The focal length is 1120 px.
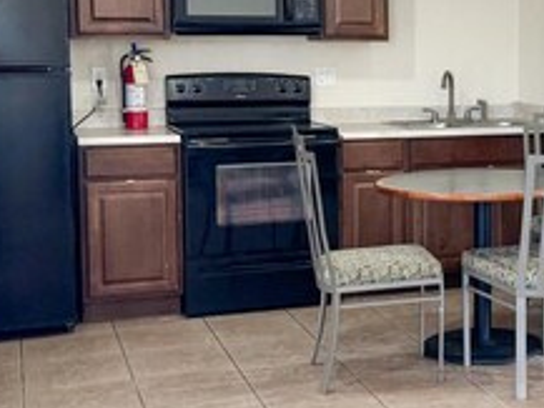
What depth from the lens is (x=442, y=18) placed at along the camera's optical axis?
20.6ft

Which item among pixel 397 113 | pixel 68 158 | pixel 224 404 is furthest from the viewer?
pixel 397 113

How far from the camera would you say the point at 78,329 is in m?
5.43

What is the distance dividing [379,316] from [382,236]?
1.66 feet

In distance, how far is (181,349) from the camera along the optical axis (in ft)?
16.4

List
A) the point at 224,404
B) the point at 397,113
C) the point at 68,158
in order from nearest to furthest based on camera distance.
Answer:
the point at 224,404 < the point at 68,158 < the point at 397,113

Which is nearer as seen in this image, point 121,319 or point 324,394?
point 324,394

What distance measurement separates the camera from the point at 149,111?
5.92 metres

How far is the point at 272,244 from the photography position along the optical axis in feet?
18.2

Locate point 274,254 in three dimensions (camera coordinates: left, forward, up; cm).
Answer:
(-2, 556, -24)

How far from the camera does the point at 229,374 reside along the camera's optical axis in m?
4.59

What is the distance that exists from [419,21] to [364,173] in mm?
1124

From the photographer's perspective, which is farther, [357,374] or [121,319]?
[121,319]

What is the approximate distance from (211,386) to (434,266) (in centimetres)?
97

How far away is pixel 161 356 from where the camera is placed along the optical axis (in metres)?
4.91

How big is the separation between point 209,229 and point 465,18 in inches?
79.0

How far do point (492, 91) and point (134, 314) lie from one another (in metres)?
2.38

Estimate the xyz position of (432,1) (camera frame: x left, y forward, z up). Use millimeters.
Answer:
(-900, 6264, 1152)

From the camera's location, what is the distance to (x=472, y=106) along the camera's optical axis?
6338 mm

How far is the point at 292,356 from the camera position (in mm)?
4785

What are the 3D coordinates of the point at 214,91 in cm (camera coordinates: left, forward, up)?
(29, 589, 58)

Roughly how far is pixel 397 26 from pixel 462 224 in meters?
1.22
